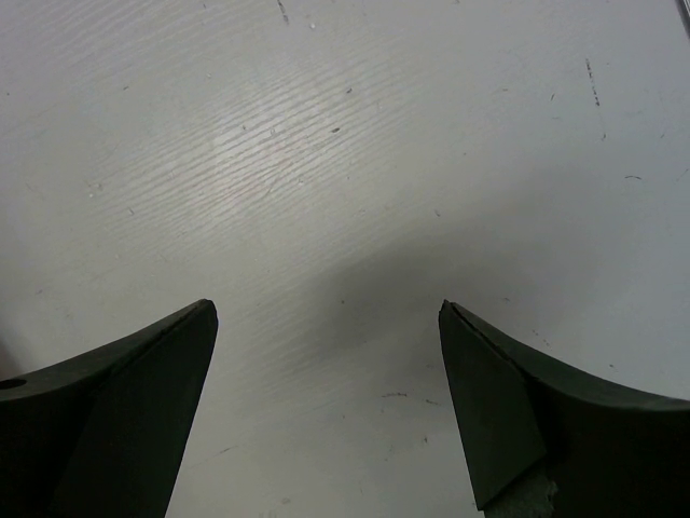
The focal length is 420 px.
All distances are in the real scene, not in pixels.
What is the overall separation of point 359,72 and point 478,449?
0.196 m

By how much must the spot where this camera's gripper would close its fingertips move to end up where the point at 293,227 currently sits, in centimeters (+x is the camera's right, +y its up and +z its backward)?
(-2.3, 3.9, -9.4)

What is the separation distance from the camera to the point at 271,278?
0.249 m

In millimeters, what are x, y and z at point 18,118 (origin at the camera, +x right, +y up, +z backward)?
(-184, 83, -235)

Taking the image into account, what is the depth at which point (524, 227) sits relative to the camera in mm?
242

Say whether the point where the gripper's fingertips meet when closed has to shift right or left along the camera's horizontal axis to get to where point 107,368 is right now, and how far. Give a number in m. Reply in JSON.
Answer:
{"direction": "left", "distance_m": 0.042}

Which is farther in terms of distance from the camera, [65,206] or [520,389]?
[65,206]

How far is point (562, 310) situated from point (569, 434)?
0.207m

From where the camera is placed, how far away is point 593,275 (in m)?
0.246

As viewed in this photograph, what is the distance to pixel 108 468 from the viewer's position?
0.271 feet

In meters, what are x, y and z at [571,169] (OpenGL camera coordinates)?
(0.128, 0.054, -0.236)

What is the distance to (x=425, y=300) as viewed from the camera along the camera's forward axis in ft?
0.821

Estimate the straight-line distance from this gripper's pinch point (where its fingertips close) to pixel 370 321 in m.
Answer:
0.107

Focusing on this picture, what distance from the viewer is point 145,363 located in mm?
97

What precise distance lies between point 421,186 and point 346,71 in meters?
0.075

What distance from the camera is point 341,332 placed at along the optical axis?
0.254 m

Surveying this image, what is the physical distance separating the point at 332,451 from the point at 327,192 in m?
0.162

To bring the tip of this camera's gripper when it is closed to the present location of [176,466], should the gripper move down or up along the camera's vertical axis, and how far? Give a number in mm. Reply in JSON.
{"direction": "down", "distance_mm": 40}

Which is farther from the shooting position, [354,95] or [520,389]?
[354,95]

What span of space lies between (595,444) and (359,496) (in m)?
0.250

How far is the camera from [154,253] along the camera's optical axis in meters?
0.247

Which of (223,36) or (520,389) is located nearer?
(520,389)

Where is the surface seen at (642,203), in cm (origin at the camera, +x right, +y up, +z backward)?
(17.0, 3.5, -23.9)

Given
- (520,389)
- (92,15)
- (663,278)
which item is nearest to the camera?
(520,389)

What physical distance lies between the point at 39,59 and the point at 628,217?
1.122ft

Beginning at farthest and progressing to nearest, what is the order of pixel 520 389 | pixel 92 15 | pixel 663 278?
pixel 663 278
pixel 92 15
pixel 520 389

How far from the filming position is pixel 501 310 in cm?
25.0
